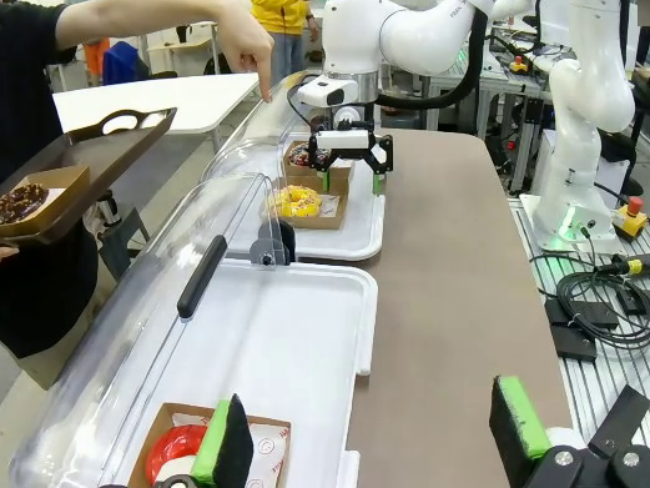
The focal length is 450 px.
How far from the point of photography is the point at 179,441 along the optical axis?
0.40 metres

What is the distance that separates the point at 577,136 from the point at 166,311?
0.87 metres

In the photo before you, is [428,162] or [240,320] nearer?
[240,320]

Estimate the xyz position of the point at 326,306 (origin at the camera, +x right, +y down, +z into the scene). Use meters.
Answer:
(0.002, 0.082, 0.595)

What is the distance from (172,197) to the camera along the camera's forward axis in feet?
8.74

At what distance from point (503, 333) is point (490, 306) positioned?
5.2 centimetres

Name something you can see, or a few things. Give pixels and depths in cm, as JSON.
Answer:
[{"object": "red donut", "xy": [174, 452], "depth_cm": 39.0}]

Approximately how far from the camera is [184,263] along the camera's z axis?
0.40 metres

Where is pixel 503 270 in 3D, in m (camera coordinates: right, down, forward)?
(0.275, 0.039, 0.661)

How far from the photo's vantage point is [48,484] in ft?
0.83

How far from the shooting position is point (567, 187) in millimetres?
895

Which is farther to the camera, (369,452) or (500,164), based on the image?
(500,164)

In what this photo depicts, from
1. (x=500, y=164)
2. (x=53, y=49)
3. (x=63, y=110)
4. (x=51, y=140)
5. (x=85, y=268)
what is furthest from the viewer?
(x=500, y=164)

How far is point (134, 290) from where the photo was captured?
38.7cm

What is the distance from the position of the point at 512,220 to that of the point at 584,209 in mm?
281

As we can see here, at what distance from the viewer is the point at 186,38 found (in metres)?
3.87

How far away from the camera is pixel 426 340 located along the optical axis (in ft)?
1.82

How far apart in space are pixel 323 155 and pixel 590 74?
21.67 inches
